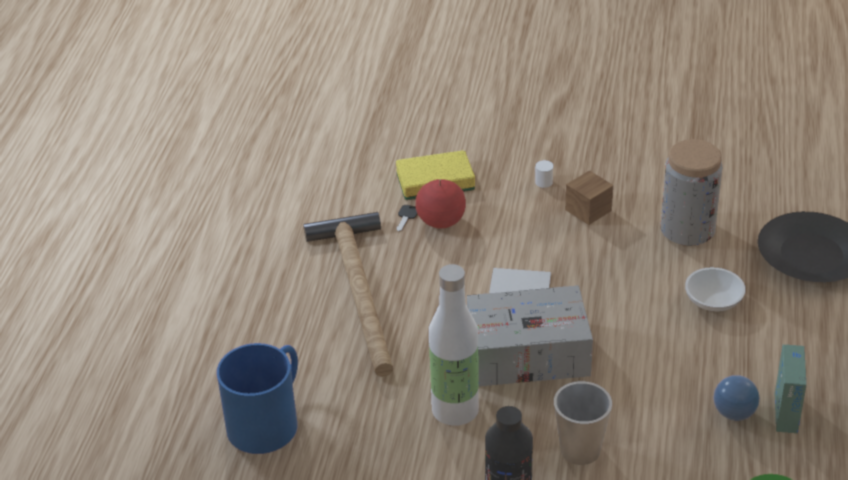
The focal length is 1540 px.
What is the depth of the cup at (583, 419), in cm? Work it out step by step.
Real size: about 10.0 cm
Opposite edges: (583, 382), (583, 464)
Apparent size = 464 - 382 = 82 px
Depth = focal length * real size / apparent size = 1540 * 10.0 / 82 = 187.8 cm
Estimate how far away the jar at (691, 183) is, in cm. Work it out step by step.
Real size: about 15.1 cm
Opposite edges: (685, 244), (697, 139)
Apparent size = sqrt((697 - 685)^2 + (244 - 139)^2) = 106 px
Depth = focal length * real size / apparent size = 1540 * 15.1 / 106 = 219.4 cm
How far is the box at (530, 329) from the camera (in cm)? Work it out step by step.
Real size: about 12.0 cm
Opposite edges: (527, 290), (535, 380)
Apparent size = sqrt((535 - 527)^2 + (380 - 290)^2) = 90 px
Depth = focal length * real size / apparent size = 1540 * 12.0 / 90 = 205.3 cm
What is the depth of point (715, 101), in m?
2.469
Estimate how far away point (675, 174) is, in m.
2.131
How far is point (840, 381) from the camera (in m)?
1.987
